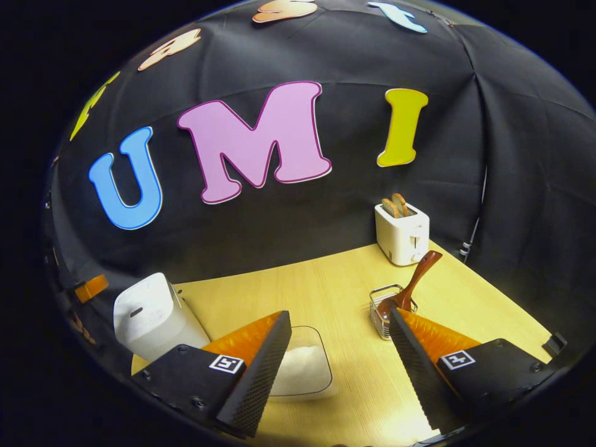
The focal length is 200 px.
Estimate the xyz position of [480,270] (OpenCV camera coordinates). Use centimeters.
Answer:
(75.8, 22.6, 55.9)

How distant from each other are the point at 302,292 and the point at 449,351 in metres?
0.527

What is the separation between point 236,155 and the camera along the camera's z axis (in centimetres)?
44.3

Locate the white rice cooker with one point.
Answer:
[148,316]

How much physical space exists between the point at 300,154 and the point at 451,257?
587 millimetres

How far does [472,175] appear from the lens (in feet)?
1.714

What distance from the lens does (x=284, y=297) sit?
552mm

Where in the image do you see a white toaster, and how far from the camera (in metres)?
(402, 233), 0.500 metres

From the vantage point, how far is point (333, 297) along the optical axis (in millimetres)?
506

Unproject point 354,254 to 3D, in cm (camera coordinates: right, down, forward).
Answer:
(20.1, 12.7, 68.4)

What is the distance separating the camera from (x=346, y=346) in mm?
340

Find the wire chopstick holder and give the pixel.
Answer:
(382, 305)

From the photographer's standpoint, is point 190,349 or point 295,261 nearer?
point 190,349

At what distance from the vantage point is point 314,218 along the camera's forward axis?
24.16 inches

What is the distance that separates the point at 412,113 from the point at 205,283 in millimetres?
971

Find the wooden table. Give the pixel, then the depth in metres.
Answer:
(306,297), 0.530 metres

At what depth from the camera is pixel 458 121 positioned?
0.445m

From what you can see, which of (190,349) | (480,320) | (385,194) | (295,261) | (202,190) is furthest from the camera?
(295,261)

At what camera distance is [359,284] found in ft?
1.737

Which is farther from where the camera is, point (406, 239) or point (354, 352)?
point (406, 239)

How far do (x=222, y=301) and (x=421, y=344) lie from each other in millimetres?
630

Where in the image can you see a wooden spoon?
(415, 282)
